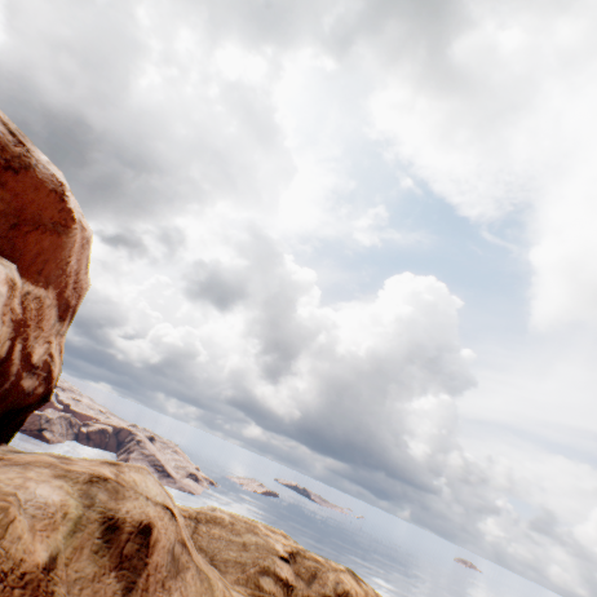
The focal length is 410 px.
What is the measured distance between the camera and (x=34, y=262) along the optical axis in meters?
4.83

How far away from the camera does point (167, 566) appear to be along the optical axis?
526 cm

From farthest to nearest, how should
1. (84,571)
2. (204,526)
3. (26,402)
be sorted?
(204,526) > (26,402) > (84,571)

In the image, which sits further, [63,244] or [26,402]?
[63,244]

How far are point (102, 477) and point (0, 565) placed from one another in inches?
96.1

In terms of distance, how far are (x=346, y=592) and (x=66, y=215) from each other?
795 cm

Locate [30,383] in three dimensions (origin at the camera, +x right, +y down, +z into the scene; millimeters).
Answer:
(-3165, 977, 4907)

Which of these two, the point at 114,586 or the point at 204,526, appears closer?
the point at 114,586

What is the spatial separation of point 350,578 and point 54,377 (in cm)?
674

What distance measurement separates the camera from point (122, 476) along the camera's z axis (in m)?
6.44

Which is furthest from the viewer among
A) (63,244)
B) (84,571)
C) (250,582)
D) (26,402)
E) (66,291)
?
(250,582)

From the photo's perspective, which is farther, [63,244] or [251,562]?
[251,562]

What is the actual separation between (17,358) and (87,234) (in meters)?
2.17

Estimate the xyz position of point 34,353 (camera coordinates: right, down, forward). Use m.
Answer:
(-3.18, 0.64, 4.98)

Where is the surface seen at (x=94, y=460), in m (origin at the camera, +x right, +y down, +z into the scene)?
(-3.21, 2.52, 6.63)

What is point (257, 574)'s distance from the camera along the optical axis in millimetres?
7498

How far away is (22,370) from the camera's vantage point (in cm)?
470

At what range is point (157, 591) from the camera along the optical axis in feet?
16.2

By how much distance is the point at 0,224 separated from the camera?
4.33 m

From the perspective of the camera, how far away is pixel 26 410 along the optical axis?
17.0 ft

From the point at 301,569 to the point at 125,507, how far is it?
4232 millimetres

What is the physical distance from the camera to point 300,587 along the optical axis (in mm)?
7572

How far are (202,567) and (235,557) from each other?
7.35 feet
